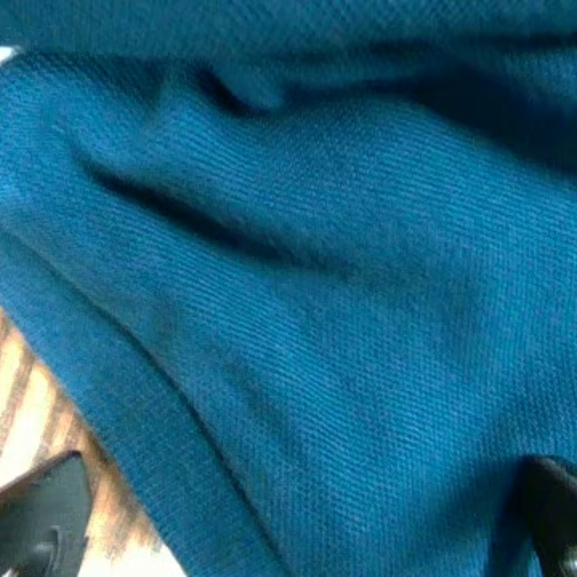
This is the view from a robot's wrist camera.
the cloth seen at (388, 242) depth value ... 8.5 cm
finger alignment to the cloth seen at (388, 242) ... 1.2 cm right; 4.2 cm up
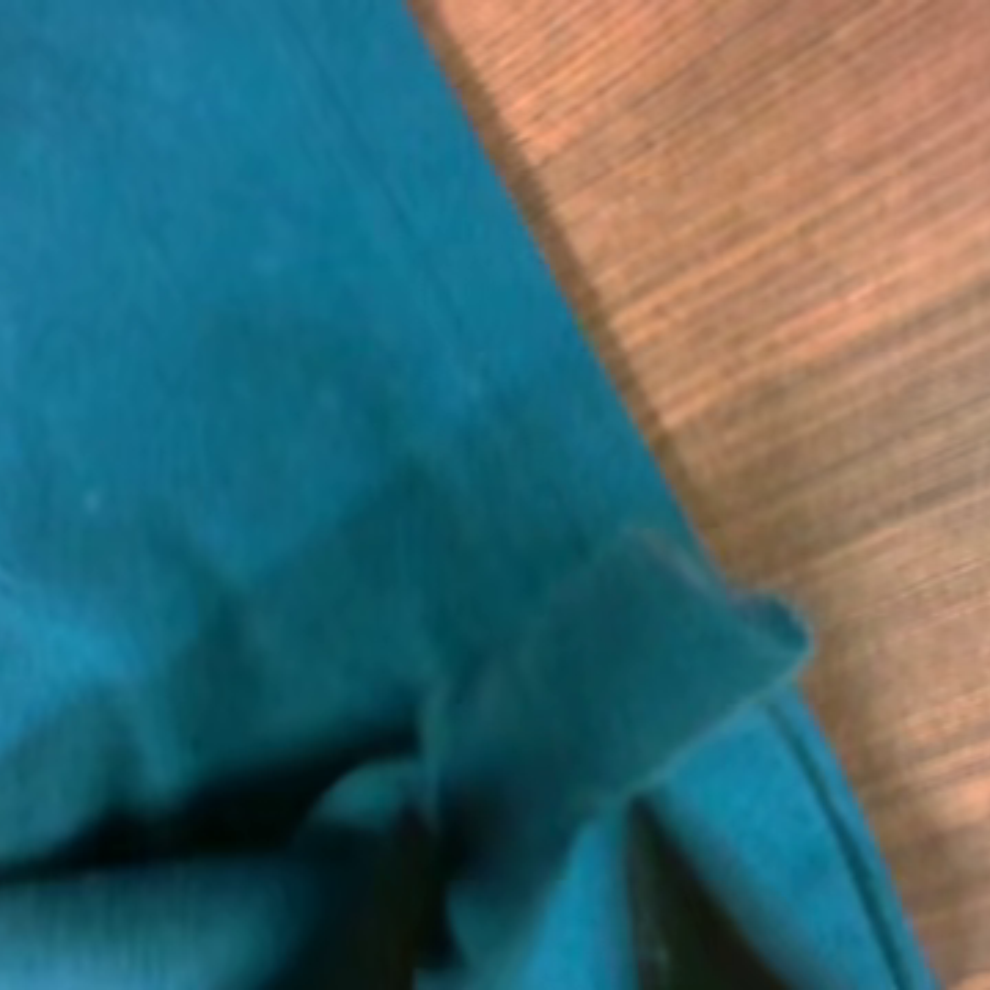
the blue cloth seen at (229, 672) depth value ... 18.0 cm
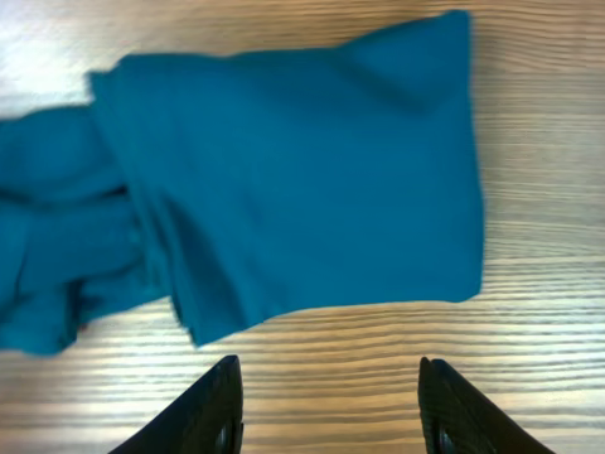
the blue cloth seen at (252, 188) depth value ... 23.6 cm
